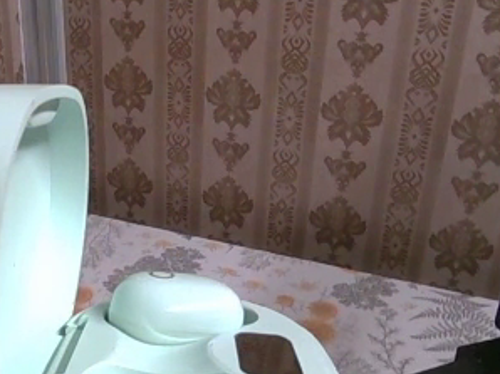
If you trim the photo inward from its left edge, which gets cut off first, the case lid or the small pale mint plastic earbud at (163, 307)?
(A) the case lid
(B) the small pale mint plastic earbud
(A) the case lid
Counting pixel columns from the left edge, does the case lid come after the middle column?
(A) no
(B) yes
(A) no
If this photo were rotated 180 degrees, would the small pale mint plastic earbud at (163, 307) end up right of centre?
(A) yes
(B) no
(A) yes
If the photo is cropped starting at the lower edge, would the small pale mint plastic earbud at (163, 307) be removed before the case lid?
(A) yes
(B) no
(A) yes
